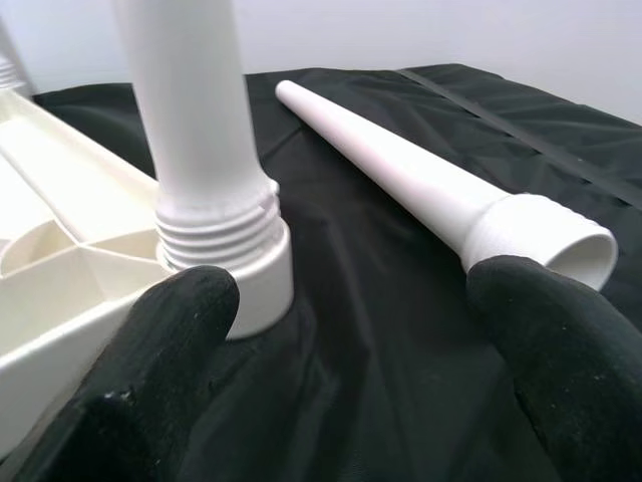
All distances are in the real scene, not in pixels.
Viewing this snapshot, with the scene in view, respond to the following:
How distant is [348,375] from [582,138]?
31.1 centimetres

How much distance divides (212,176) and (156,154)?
21mm

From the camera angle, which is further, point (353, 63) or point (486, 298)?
point (353, 63)

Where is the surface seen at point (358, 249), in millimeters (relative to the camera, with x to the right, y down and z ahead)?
(21, 7, 218)

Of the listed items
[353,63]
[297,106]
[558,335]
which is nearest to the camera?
[558,335]

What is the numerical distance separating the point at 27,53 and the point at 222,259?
50.1 cm

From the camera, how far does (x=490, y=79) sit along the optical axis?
0.489 meters

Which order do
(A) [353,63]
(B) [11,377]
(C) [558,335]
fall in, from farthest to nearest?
(A) [353,63]
(B) [11,377]
(C) [558,335]

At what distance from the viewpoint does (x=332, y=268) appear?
20.3 cm

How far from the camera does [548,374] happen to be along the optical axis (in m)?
0.072

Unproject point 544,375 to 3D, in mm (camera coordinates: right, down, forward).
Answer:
(41, 25, 72)

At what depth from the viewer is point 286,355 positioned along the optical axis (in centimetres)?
16.4

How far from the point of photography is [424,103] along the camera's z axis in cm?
41.0

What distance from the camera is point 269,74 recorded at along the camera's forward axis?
0.529 m

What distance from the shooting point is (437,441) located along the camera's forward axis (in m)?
0.129

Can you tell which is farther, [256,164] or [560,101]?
[560,101]

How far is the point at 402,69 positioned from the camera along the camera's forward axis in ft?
1.744

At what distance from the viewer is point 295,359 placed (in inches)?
6.37

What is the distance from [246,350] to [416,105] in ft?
1.063

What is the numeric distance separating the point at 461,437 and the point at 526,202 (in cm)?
9.3

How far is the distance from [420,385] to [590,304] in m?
0.088

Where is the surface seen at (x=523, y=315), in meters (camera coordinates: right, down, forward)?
(0.041, 0.016, 0.081)

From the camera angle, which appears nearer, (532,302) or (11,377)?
(532,302)
